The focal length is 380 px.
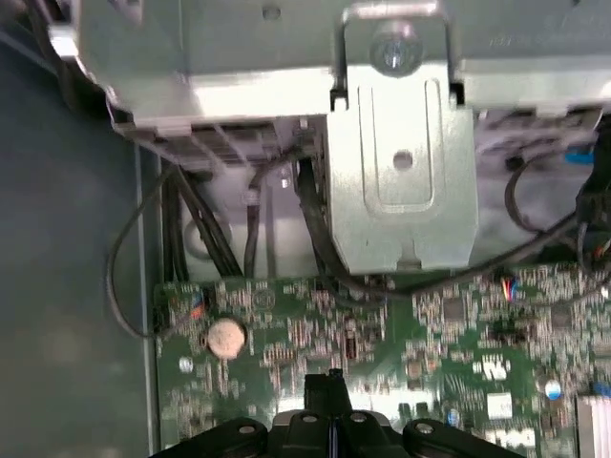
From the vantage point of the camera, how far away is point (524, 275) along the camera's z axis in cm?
20.4

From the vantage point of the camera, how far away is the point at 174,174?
0.674 feet

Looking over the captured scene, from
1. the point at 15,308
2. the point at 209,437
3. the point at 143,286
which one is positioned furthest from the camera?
the point at 143,286

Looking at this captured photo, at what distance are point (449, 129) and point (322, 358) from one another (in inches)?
5.31

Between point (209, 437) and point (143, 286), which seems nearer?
point (209, 437)

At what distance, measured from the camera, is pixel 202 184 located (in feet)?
0.734

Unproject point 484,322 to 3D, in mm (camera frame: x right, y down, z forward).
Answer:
(98, 48, 204)

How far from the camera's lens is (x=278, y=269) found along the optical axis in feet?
0.721

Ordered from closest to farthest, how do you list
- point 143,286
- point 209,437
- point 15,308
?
1. point 209,437
2. point 15,308
3. point 143,286

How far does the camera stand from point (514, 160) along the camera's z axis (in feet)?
0.715

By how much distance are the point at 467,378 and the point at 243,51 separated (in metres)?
0.193

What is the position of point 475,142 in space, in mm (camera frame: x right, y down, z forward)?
(82, -43, 180)

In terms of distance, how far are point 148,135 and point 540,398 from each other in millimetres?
233

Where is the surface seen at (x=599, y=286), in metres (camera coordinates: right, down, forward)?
(0.160, 0.029, 0.202)

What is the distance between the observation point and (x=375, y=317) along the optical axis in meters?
0.204

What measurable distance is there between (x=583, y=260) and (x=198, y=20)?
0.215 metres

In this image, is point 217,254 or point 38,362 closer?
point 38,362

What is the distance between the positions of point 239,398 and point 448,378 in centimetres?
11.4

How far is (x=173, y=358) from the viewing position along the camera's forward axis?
20.6 centimetres

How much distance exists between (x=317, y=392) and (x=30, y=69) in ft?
0.489

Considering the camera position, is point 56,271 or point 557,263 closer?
point 56,271

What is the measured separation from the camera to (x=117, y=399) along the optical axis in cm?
17.0

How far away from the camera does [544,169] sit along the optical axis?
219mm
